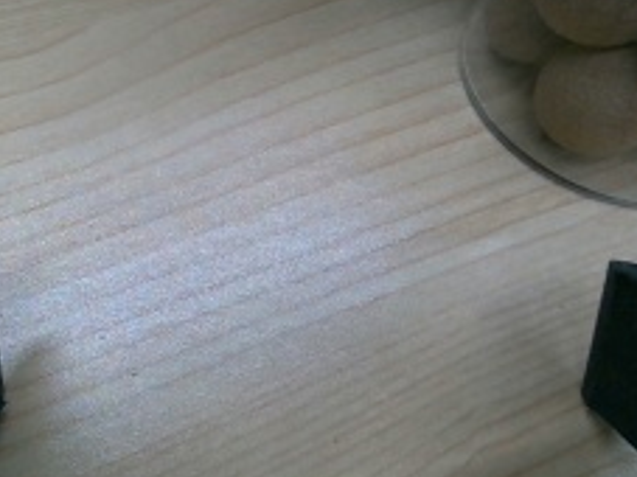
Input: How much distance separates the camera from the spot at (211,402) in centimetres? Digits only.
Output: 13.0
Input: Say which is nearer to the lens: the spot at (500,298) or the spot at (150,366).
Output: spot at (150,366)
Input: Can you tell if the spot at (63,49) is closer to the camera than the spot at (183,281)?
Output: No
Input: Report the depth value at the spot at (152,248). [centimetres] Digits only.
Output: 14.6
